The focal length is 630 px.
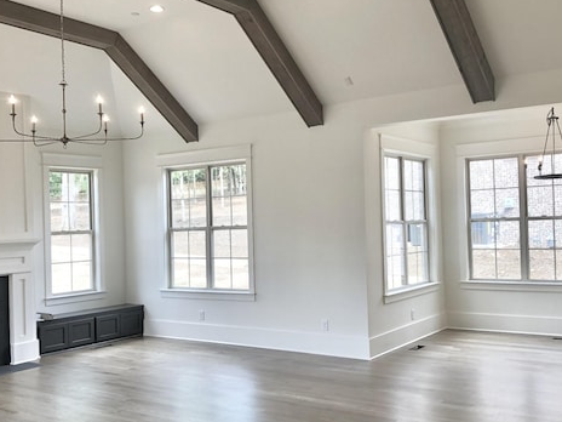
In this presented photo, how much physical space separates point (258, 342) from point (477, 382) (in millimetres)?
2775

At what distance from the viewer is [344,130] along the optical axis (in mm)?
6834

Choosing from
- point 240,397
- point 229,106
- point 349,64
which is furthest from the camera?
point 229,106

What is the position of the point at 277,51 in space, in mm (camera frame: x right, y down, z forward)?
(-29, -1590, 6338)

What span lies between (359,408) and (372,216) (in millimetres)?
2408

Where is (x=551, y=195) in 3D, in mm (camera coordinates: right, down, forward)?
(3293, -184, 7627)

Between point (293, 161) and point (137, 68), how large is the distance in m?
2.10

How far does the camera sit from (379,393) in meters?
5.28

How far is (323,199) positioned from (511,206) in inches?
103

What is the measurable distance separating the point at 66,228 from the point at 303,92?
3.61m

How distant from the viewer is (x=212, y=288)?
8.00 meters

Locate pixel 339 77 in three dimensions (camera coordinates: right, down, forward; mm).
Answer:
(610, -1387, 6564)

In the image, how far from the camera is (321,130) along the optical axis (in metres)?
7.00

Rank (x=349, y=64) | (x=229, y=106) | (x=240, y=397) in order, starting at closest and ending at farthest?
(x=240, y=397)
(x=349, y=64)
(x=229, y=106)

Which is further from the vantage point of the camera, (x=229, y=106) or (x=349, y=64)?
(x=229, y=106)

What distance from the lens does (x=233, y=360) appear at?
6.74 meters

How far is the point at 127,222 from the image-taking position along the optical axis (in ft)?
28.6

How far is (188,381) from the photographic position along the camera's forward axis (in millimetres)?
5921

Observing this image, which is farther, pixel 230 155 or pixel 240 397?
pixel 230 155

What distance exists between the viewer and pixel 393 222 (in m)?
7.37

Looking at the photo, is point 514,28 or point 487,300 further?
point 487,300

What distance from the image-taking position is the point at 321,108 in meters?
6.98

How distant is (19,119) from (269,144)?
2.79 m
